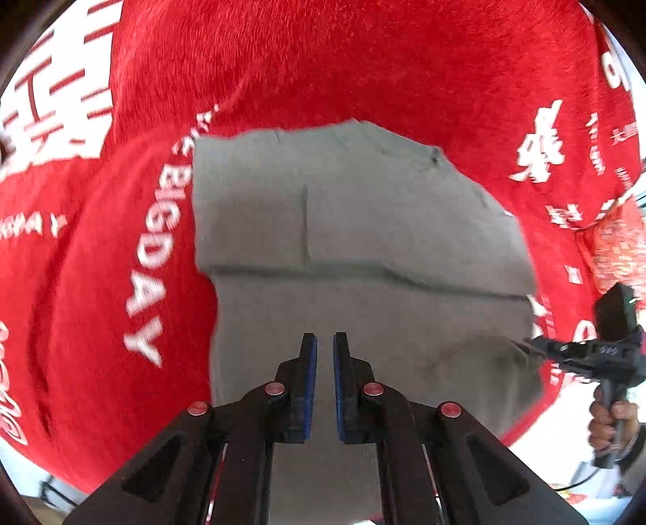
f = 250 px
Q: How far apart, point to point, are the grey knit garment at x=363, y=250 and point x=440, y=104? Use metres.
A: approx. 0.231 m
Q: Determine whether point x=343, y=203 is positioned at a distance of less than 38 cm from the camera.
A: yes
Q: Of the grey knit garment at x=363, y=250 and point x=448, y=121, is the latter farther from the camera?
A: yes
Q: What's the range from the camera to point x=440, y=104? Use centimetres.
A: approx. 24.0 cm
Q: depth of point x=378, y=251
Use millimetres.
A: approx. 222 mm
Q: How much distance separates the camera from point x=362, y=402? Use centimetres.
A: approx. 7.5 cm
